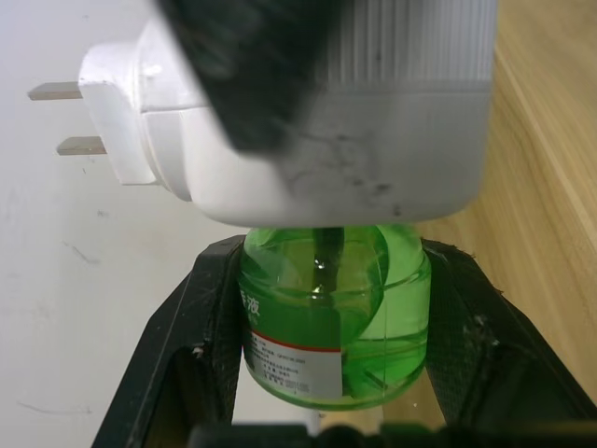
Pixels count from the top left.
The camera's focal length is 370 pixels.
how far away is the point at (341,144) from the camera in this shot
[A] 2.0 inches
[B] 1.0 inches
A
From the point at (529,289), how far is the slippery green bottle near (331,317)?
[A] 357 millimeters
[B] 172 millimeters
B
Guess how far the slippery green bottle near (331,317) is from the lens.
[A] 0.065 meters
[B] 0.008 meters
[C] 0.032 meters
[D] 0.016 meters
A
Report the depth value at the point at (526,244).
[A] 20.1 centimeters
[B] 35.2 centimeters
A
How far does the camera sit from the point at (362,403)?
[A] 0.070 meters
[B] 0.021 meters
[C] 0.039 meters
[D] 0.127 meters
A
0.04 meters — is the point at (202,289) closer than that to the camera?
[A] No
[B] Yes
A
